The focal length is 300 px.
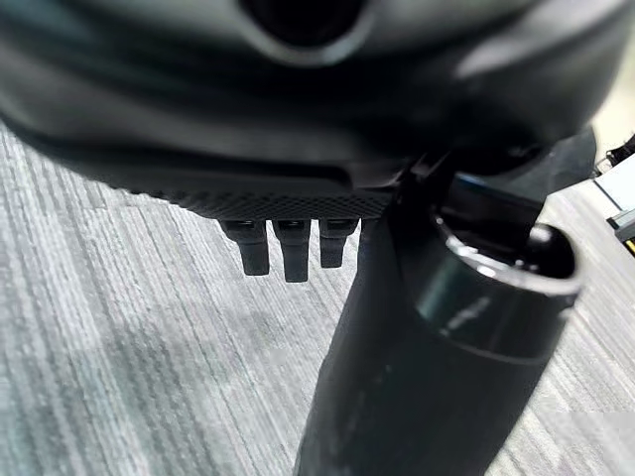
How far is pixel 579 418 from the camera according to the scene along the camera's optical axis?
1.270 feet

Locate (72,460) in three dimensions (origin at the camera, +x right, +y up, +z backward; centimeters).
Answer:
(-13.3, -10.8, -15.4)

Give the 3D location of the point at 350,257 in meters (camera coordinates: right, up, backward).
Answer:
(0.021, -0.007, -0.318)

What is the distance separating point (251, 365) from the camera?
0.724 ft

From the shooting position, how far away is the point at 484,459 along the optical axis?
0.205ft

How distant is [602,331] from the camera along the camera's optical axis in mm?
556

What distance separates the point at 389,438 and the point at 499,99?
65mm

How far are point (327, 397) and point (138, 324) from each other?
179 millimetres

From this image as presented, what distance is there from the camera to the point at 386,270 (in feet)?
0.210

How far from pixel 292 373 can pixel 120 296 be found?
0.434 ft

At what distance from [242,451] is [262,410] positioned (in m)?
0.026

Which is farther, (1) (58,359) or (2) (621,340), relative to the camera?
(2) (621,340)

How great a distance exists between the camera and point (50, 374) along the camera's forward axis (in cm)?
16.7

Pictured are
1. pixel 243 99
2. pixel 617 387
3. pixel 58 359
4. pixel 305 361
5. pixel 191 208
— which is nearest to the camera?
pixel 243 99

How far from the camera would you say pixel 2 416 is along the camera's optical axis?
0.489 feet

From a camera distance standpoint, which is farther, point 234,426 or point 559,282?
point 234,426

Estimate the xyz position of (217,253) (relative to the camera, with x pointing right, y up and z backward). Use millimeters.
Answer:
(-94, -3, -250)

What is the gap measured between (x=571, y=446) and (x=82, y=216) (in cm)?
54.5

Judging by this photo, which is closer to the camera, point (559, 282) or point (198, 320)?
point (559, 282)

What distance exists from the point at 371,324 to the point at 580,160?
5.2cm

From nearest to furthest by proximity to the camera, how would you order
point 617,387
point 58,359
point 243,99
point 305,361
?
point 243,99 → point 58,359 → point 305,361 → point 617,387

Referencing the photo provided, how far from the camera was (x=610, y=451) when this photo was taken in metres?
0.386

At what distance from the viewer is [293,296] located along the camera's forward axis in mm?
267
